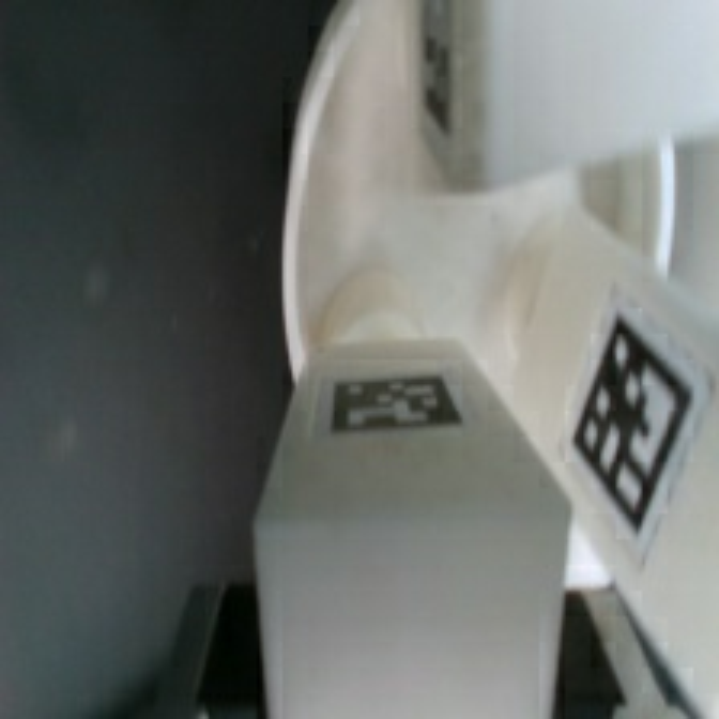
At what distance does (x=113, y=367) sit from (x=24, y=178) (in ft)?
0.124

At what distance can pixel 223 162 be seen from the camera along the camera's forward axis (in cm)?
14.7

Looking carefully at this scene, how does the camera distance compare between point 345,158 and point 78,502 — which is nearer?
point 345,158

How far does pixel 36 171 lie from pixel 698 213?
0.607ft

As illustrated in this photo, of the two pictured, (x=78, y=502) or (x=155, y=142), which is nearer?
(x=155, y=142)

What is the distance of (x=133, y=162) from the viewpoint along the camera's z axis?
0.144m

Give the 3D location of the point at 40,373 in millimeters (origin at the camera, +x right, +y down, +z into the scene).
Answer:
(-98, 3, 154)

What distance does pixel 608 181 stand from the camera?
0.153 m

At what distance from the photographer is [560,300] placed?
13.8 cm

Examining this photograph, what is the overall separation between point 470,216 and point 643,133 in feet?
0.279

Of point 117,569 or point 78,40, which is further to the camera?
point 117,569

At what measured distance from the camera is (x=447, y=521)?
66 mm

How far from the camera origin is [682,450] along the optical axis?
10.3 centimetres

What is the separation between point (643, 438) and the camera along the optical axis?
0.111m

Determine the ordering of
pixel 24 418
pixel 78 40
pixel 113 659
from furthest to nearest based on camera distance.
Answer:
pixel 113 659, pixel 24 418, pixel 78 40

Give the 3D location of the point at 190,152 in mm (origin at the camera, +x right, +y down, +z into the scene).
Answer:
(-50, -32, 145)

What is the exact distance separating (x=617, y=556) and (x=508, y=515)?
0.200 feet

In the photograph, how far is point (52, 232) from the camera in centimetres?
14.6

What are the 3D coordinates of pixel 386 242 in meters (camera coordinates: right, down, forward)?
(0.006, -0.018, 0.149)

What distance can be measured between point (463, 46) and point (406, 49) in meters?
0.072

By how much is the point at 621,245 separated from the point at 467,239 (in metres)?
0.042

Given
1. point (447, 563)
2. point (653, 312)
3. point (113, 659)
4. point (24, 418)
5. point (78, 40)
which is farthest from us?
point (113, 659)

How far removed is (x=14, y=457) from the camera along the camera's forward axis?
6.25 inches
